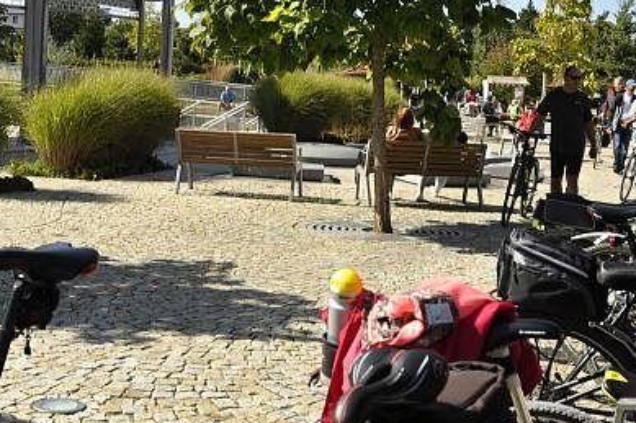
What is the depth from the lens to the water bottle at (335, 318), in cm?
321.0
